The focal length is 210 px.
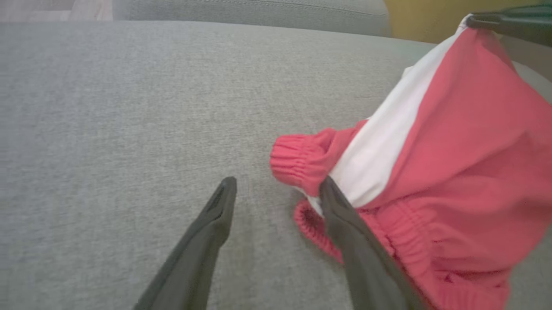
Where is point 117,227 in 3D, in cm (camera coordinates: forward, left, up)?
(9.6, 7.4, -3.0)

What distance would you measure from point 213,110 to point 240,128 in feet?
0.077

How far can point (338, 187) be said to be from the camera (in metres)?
0.093

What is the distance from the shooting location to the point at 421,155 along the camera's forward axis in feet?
0.361

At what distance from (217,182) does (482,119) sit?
0.577ft

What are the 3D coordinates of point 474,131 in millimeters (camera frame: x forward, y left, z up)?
(125, -122, 21)

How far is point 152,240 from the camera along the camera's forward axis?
9.7 centimetres

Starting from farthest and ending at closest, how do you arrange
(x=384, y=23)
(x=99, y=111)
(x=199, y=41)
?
1. (x=384, y=23)
2. (x=199, y=41)
3. (x=99, y=111)

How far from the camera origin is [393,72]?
0.722 ft

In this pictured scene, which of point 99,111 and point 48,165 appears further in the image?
point 99,111

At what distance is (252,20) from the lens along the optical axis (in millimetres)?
352

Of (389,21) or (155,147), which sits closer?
(155,147)

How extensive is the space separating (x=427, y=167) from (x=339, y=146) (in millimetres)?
47

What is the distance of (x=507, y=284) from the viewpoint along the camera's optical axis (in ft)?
0.322

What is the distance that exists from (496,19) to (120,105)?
0.336 metres

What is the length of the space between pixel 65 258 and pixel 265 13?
40.8cm

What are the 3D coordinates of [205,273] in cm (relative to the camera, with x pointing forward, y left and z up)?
(6.7, 2.3, -3.5)

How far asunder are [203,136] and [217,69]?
0.231 ft

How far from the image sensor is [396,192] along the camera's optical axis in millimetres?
100

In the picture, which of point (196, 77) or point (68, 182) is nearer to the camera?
point (68, 182)

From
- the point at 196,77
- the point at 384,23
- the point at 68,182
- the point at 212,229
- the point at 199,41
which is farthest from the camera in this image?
the point at 384,23

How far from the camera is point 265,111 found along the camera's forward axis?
5.94 inches

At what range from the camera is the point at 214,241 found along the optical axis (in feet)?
0.250
